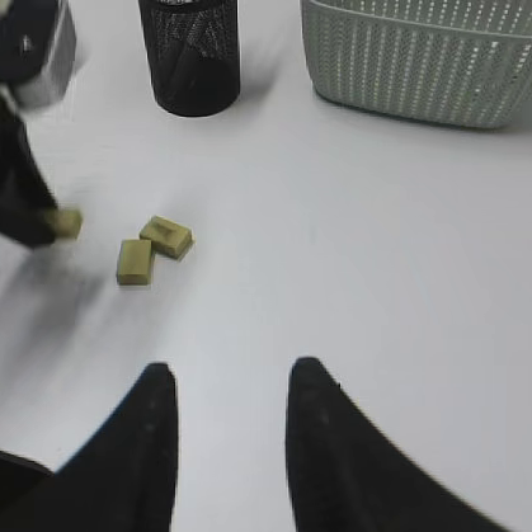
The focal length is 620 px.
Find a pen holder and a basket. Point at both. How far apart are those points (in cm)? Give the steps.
Pen holder: at (193, 57), depth ~ 47.0 cm
Basket: at (428, 65), depth ~ 43.9 cm
Offset across the image ~ 16.8 cm
Depth offset = 47.0 - 43.9 = 3.1 cm
Straight-line distance = sqrt(offset across the image**2 + depth offset**2) = sqrt(16.8**2 + 3.1**2) = 17.1 cm
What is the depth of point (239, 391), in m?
0.351
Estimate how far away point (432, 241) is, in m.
0.412
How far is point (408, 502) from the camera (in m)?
0.074
